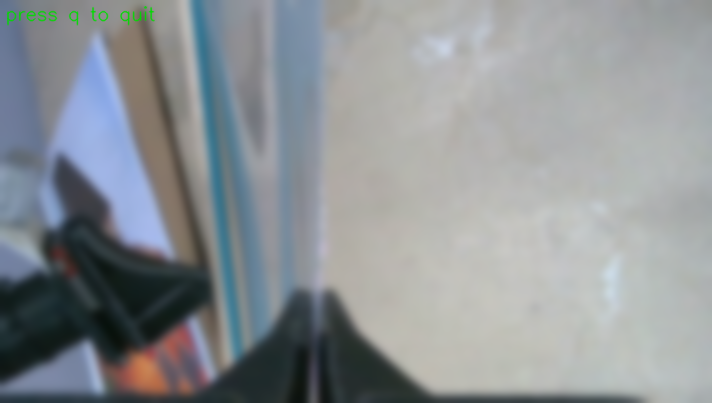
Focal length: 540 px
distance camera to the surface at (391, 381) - 83 mm
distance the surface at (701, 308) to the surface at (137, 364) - 519 mm
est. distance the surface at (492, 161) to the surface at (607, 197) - 53 mm
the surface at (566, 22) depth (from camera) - 227 mm
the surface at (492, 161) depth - 253 mm
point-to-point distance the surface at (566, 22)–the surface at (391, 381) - 192 mm
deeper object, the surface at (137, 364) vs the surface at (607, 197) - The surface at (137, 364)
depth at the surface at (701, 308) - 201 mm
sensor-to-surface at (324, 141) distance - 327 mm
